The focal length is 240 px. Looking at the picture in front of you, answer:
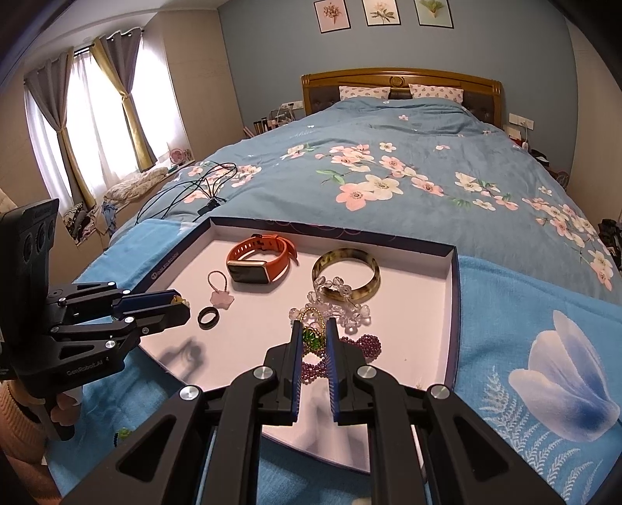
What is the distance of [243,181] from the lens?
774 mm

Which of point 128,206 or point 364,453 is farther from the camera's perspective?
point 128,206

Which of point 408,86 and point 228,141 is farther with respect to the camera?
point 228,141

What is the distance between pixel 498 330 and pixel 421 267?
93mm

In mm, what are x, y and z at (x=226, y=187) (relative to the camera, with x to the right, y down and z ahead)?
(-294, -280, 751)

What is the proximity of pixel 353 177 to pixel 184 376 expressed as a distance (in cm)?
47.1

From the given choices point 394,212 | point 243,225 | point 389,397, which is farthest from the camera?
point 394,212

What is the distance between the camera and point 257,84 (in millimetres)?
1988

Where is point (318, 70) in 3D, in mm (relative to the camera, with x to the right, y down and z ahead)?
(64, -1867, 1660)

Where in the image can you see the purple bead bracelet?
(369, 344)

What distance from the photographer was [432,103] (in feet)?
3.99

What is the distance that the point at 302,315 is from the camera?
187 millimetres

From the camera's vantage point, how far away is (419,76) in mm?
1281

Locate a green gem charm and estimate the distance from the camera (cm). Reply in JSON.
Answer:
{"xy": [313, 339], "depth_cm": 17.1}

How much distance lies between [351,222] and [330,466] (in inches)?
14.31

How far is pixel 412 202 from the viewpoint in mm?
417

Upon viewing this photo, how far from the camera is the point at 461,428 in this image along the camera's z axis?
0.163 ft

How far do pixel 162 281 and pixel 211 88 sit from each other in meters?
2.71

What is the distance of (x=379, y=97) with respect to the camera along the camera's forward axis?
1.46 meters
